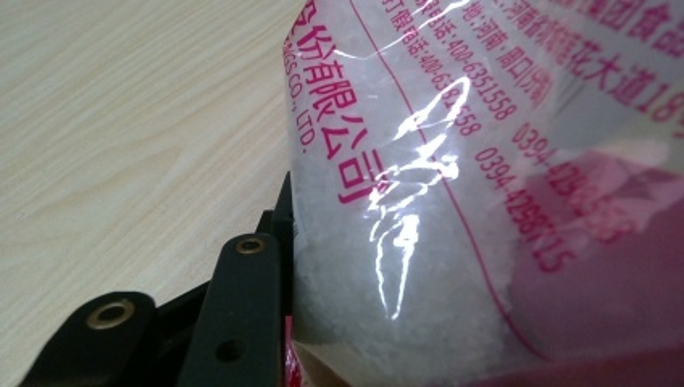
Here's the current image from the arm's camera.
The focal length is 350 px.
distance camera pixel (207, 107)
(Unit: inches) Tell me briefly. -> 7.2 inches from the camera.
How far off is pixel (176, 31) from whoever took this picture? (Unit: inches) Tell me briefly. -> Estimated at 8.5 inches.
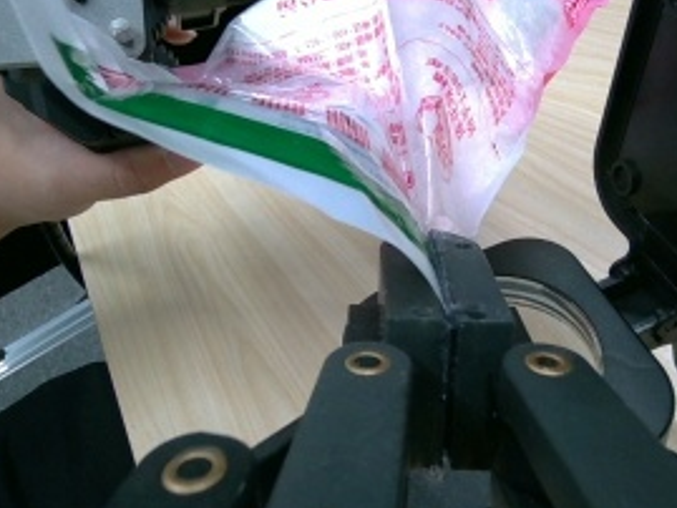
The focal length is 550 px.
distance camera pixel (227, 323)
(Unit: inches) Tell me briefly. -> 12.0 inches from the camera.
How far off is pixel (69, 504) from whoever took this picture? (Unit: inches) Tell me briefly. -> Estimated at 13.5 inches.
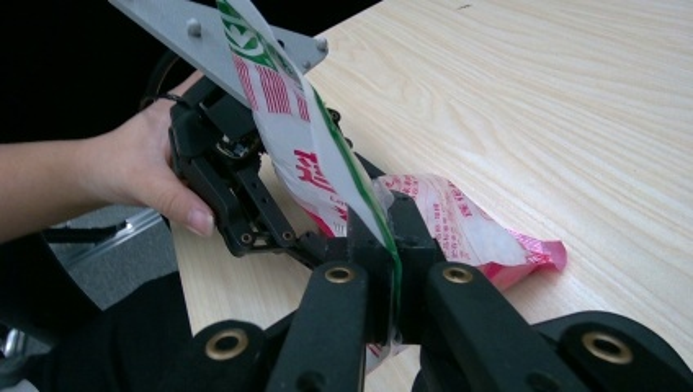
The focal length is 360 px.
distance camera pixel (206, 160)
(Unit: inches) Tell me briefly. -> 7.4 inches from the camera.
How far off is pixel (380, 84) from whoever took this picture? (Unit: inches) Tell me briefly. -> Estimated at 13.8 inches.
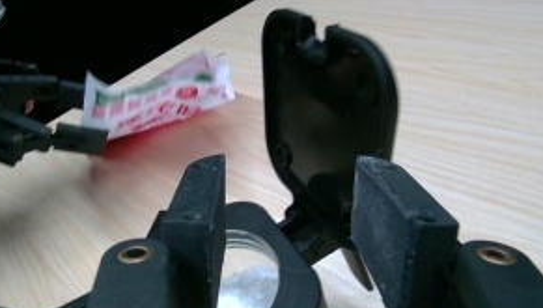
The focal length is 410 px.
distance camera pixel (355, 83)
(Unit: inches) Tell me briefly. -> 4.5 inches from the camera.
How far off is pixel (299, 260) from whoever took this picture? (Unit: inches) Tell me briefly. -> Estimated at 6.1 inches.
